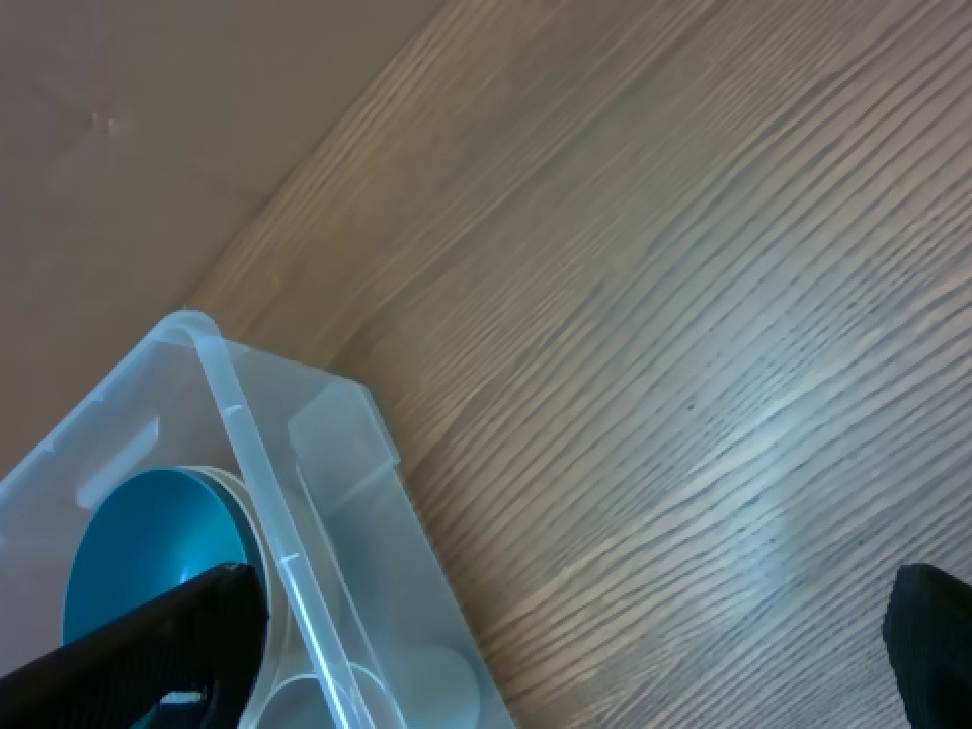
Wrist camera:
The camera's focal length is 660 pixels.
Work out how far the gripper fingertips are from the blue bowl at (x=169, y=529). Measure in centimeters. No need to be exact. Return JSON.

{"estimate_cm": 43}

